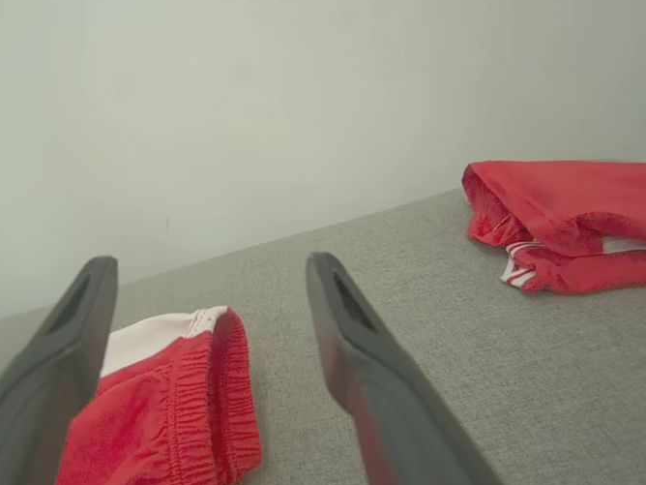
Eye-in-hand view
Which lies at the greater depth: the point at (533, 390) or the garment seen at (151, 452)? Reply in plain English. Looking at the point at (533, 390) and the garment seen at (151, 452), the one further back is the point at (533, 390).
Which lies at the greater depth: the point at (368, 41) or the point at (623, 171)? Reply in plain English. Looking at the point at (368, 41) and the point at (623, 171), the one further back is the point at (368, 41).
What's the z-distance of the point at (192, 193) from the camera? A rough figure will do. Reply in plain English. The range from the camera to the point at (192, 193) is 62 centimeters.
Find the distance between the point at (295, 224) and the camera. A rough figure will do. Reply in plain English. The point at (295, 224) lies at roughly 65 centimeters from the camera.
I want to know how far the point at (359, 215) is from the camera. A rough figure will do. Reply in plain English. Relative to the camera, the point at (359, 215) sits at a depth of 67 centimeters.
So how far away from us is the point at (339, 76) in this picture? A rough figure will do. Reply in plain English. Looking through the camera, the point at (339, 76) is about 60 centimeters away.
